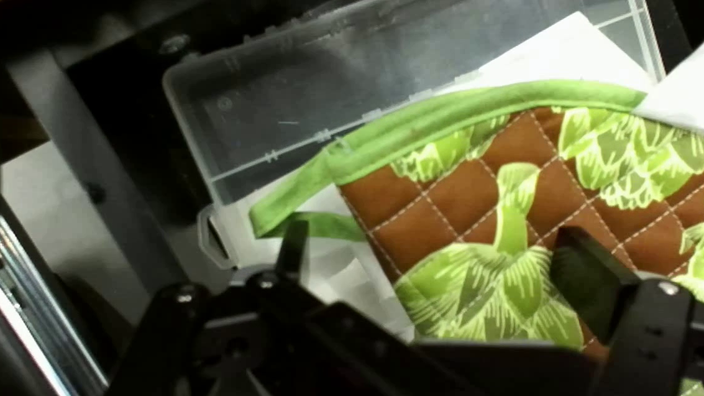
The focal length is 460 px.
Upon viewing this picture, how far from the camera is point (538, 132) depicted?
14.9 centimetres

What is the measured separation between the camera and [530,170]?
0.493 ft

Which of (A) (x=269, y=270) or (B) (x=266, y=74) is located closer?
(A) (x=269, y=270)

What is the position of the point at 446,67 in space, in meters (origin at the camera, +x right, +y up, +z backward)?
(0.042, 0.059, -0.205)

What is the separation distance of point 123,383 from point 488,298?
111 mm

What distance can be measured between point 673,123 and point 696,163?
0.69 inches

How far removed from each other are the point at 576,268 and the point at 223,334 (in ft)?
0.357

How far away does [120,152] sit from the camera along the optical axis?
0.133 meters

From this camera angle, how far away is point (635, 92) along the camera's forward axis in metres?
0.152

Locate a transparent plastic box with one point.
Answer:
[356,94]

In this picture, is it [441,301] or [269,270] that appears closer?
[269,270]

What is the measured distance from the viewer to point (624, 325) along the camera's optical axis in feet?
0.306

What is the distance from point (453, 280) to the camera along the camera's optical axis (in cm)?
14.7

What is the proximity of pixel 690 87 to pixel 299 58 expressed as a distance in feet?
0.458

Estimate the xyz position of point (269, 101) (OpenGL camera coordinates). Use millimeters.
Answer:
(-35, 41, -190)

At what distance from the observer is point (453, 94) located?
14.9 cm

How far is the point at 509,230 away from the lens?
0.150 meters

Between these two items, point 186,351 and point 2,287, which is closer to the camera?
point 186,351
